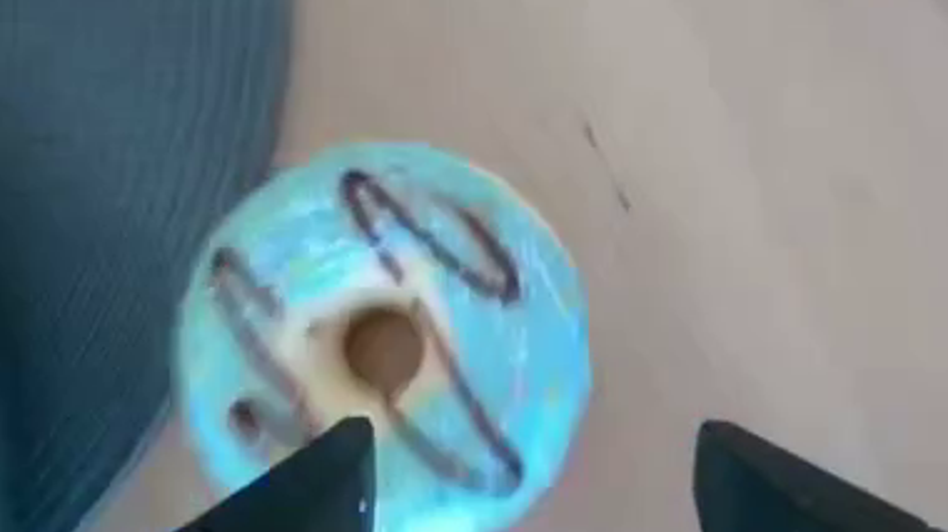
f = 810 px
<question>What's the straight-line gap from fingertip to the green donut located at <382, 365>?</question>
<answer>Right now, the green donut located at <382, 365> is 4.6 cm from the gripper tips.</answer>
